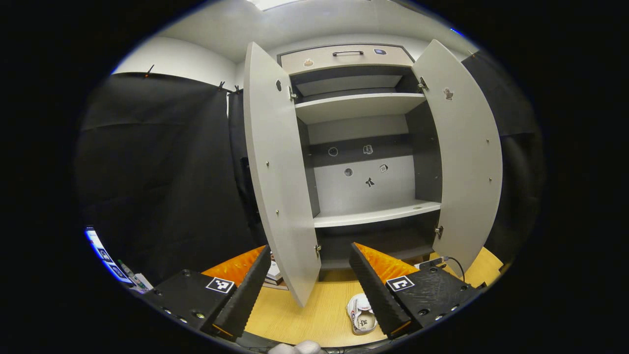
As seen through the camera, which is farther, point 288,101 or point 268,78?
point 288,101

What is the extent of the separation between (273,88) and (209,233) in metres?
0.85

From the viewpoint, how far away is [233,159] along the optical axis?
3.005ft

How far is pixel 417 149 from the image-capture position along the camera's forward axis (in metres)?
0.53

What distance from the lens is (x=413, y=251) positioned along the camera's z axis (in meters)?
0.44

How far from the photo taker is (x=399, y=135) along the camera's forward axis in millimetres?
578

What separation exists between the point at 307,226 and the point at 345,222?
121 mm

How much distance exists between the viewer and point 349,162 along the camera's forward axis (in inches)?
24.66

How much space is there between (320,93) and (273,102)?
0.43 meters

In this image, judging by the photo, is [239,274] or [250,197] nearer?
[239,274]

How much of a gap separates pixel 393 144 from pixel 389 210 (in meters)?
0.31

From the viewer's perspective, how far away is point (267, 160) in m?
0.25

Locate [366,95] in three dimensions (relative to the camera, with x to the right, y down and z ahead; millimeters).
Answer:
(164, -292, 401)

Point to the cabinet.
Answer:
(363, 214)

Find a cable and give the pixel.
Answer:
(444,261)

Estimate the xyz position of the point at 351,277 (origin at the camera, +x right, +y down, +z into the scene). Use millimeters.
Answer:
(159, 467, 525)

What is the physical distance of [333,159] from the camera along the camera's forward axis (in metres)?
0.63

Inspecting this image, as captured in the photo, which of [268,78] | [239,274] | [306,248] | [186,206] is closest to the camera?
[239,274]

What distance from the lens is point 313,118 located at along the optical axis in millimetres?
569
